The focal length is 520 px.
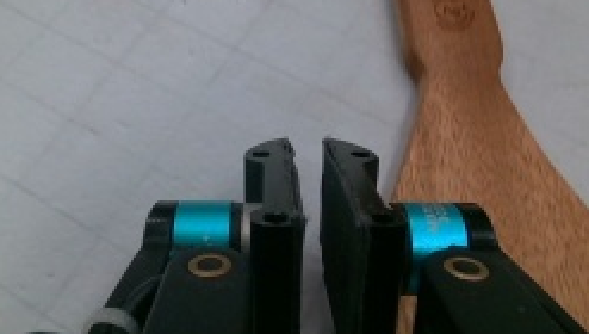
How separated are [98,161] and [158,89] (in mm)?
24

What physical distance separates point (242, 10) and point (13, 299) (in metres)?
0.092

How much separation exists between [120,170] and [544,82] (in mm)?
112

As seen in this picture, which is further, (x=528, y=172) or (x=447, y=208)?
(x=528, y=172)

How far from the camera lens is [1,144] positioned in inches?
4.64

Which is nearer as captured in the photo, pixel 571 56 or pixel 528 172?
pixel 528 172

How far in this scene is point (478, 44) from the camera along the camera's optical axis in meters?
0.135

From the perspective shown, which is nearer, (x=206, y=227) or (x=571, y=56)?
(x=206, y=227)

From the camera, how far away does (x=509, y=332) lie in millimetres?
56

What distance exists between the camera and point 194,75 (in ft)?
0.432

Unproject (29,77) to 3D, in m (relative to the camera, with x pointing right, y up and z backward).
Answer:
(-0.067, 0.023, -0.126)

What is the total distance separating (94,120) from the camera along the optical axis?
0.123 m

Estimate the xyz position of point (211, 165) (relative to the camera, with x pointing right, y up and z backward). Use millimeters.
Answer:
(-20, 0, -121)

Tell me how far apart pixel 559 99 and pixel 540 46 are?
0.056 ft

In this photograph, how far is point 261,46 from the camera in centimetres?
13.8

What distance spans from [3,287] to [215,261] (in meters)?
0.065

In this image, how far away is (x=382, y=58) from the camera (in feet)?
0.460

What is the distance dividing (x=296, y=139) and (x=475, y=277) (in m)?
0.069

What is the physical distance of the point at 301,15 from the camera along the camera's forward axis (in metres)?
0.144

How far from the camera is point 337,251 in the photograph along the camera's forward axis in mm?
84

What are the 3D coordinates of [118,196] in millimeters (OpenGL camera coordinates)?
(-40, -7, -116)

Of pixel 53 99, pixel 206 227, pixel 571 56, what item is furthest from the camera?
pixel 571 56

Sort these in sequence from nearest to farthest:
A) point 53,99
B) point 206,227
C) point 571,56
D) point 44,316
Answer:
point 206,227 → point 44,316 → point 53,99 → point 571,56
